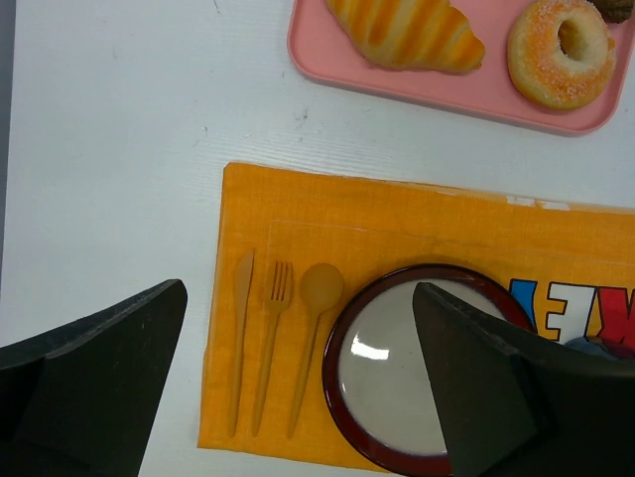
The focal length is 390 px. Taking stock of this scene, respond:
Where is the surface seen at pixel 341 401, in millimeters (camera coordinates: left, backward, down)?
(-27, -368, 149)

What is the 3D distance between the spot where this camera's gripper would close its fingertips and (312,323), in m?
0.228

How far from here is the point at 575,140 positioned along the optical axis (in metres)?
0.362

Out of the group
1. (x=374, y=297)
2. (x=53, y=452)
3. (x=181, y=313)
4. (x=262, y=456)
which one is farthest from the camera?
(x=262, y=456)

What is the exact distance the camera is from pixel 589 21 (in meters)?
0.321

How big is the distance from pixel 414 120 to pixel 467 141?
54 mm

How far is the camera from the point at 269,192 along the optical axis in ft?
1.199

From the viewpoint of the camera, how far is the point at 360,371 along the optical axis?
1.214 feet

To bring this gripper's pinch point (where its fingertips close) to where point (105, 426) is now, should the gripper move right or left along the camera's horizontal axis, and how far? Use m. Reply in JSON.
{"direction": "left", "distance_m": 0.046}

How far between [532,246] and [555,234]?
2.4 centimetres

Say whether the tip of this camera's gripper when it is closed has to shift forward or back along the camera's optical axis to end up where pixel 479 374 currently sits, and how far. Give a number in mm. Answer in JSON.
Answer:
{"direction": "back", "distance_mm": 57}

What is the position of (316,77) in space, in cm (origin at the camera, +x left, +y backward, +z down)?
(-0.2, -35.7, -15.5)

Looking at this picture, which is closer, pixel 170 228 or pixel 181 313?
pixel 181 313

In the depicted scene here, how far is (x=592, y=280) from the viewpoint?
362 millimetres

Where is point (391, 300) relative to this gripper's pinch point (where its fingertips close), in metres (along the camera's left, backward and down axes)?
(-0.079, -0.215, 0.035)

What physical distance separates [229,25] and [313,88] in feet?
0.325

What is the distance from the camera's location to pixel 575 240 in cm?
36.0

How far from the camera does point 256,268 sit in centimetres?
37.3

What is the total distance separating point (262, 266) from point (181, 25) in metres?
0.242

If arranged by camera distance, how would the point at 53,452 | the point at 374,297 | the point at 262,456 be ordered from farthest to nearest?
the point at 262,456
the point at 374,297
the point at 53,452

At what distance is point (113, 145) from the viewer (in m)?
0.375

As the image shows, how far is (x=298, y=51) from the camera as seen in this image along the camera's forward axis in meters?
0.360

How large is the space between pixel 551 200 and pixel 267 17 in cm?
31.9

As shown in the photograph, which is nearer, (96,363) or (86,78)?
(96,363)

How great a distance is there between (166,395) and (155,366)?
0.306 metres

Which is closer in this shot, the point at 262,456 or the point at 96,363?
the point at 96,363

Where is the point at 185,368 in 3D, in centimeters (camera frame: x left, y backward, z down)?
(12.9, -38.7, 12.3)
